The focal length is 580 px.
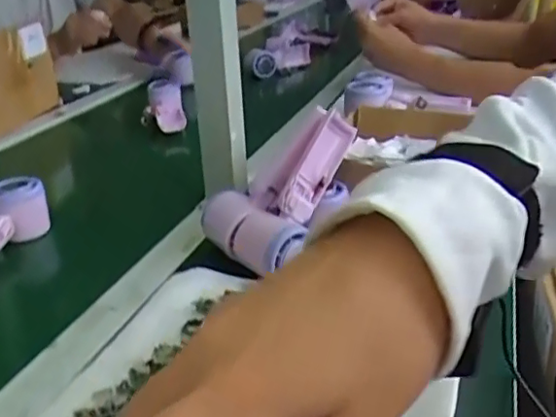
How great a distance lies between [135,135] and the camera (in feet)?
4.379

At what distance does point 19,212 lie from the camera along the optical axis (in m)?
0.592

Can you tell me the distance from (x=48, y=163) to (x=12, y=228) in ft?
1.723

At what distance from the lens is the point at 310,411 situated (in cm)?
19.4

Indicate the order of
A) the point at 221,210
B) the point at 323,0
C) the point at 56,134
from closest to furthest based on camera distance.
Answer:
the point at 221,210, the point at 56,134, the point at 323,0

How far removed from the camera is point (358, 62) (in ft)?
3.359

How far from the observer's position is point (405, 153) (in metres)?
0.676

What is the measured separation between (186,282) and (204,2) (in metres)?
0.273

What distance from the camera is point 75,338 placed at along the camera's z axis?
46.0 centimetres

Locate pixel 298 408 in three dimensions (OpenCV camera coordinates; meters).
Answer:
(0.007, 0.066, 0.192)

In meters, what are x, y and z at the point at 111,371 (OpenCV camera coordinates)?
(-0.112, 0.110, 0.391)

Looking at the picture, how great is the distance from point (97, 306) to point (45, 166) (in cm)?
66.2

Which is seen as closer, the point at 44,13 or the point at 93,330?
the point at 93,330

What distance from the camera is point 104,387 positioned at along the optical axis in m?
0.378

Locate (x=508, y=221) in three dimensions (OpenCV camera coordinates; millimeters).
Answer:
(86, 5, 217)

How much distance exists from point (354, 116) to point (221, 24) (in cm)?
23.4

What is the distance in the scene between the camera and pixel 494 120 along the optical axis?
256 mm

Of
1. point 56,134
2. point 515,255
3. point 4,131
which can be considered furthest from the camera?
point 56,134

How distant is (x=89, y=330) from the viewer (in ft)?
1.526

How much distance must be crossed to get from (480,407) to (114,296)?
0.311 metres

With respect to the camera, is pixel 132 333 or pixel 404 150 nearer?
pixel 132 333

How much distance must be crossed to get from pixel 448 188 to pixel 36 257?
0.518m

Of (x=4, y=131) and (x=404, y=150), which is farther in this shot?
(x=4, y=131)
